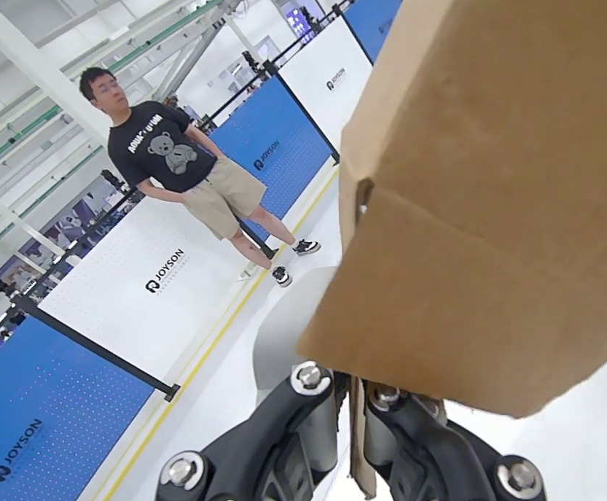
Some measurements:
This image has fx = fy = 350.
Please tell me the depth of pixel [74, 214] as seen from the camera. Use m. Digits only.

4.28

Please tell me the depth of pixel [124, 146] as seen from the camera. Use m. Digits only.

2.17

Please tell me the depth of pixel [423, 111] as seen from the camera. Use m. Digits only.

0.05

